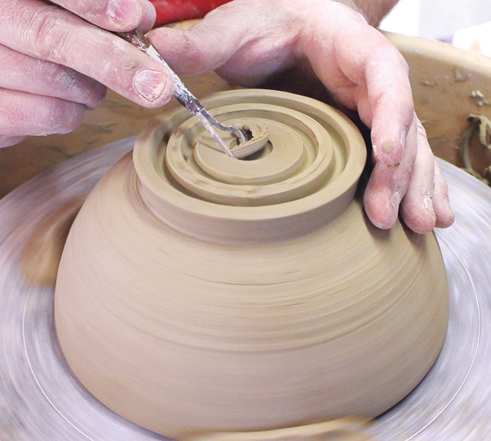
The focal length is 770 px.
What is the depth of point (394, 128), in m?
0.296
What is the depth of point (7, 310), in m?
0.340
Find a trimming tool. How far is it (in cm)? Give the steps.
Position in the image: (184, 92)
Opposite edges: (130, 31), (235, 157)
Apparent size = √((235 − 130)² + (157 − 31)²) = 164 px
Actual size ≈ 6.5 cm
Depth = focal length × actual size ÷ apparent size = 770 × 6.5 ÷ 164 = 30.5 cm
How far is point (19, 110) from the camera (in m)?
0.330
